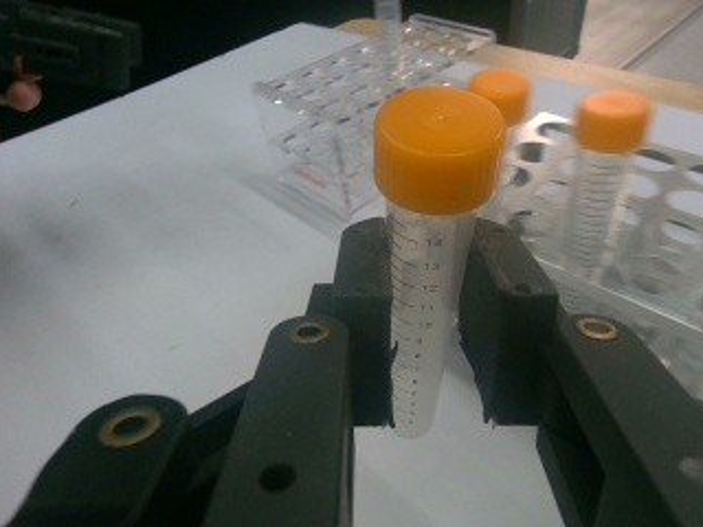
Question: What is the distance between the camera and the orange-capped tube @ <431, 236>? Give it in meters.
Answer: About 0.072 m from the camera.

Question: i need the depth for the point at <512, 405>
Give it in meters.
Answer: Estimated at 0.079 m.

Question: What's the z-distance of the point at <392, 137> from the camera? Give it in meters.
Answer: It's about 0.062 m away.

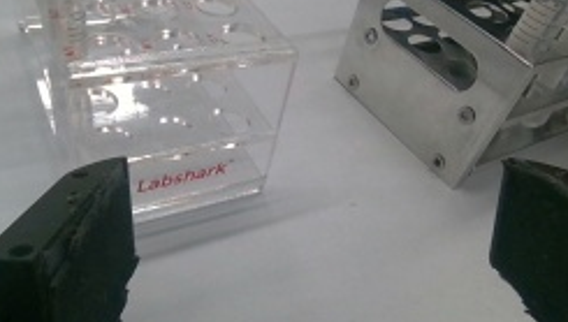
Question: What is the distance between the camera and the metal rack @ <453, 77>? Give it in meters.
Answer: About 0.245 m from the camera.

Question: i need the depth for the point at <376, 290>
Give it in meters.
Answer: Estimated at 0.200 m.

Question: What's the z-distance of the point at <165, 3> from the camera? Give it in meters.
Answer: It's about 0.192 m away.

